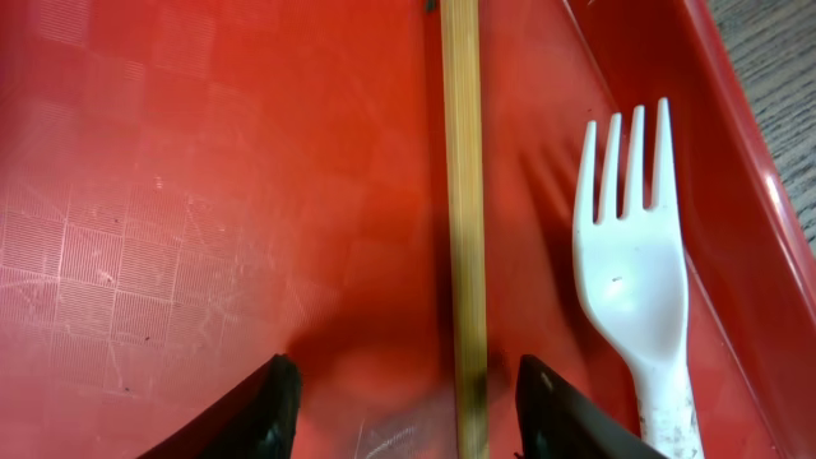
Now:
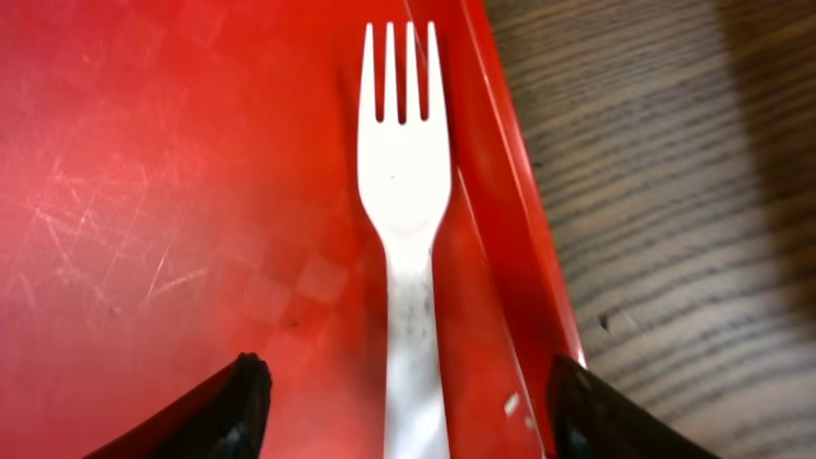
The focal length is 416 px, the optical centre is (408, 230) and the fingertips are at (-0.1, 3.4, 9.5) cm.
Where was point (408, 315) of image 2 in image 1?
[675, 438]
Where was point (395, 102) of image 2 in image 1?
[615, 195]
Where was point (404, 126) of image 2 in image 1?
[626, 221]
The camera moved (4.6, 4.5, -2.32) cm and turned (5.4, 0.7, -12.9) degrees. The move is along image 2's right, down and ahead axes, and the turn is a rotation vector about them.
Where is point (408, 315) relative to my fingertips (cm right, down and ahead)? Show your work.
In image 1: (675, 438)
Lens distortion: small
Without the rotation = (675, 438) rotated by (-5.4, -0.7, 12.9) degrees = (624, 546)
Disparity in y = 546 - 315 = 231 px
Pixels from centre = 546 - 230 = 316 px
Depth = (focal length · move down - pixels from centre · move ahead) / disparity = (416 · 4.5 - 316 · (-2.32)) / 231 = (1872 - (-733.12)) / 231 = 2605.12 / 231 = 11.3 cm
Right of the camera = (x - centre x) · depth / focal length = (408 - 408) · 11.3 / 416 = 0.0 cm
Down from the camera = (y - centre y) · depth / focal length = (315 - 230) · 11.3 / 416 = 2.3 cm
Offset = (right, down, depth) - fingertips = (0.0, 2.3, 11.3) - (-0.1, 3.4, 9.5) = (0.1, -1.1, 1.8) cm
Between the fingers? no
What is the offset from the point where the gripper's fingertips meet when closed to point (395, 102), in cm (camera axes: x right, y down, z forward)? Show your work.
In image 1: (615, 195)
Lens distortion: small
Without the rotation = (615, 195) rotated by (-5.4, -0.7, 12.9) degrees = (607, 280)
Disparity in x = 607 - 395 = 212 px
Pixels from centre = 607 - 408 = 199 px
Depth = (focal length · move right - pixels from centre · move ahead) / disparity = (416 · 4.6 - 199 · (-2.32)) / 212 = (1913.6 - (-461.68)) / 212 = 2375.28 / 212 = 11.2 cm
Right of the camera = (x - centre x) · depth / focal length = (395 - 408) · 11.2 / 416 = -0.3 cm
Down from the camera = (y - centre y) · depth / focal length = (102 - 230) · 11.2 / 416 = -3.4 cm
Offset = (right, down, depth) - fingertips = (-0.3, -3.4, 11.2) - (-0.1, 3.4, 9.5) = (-0.2, -6.8, 1.7) cm
Between the fingers? no
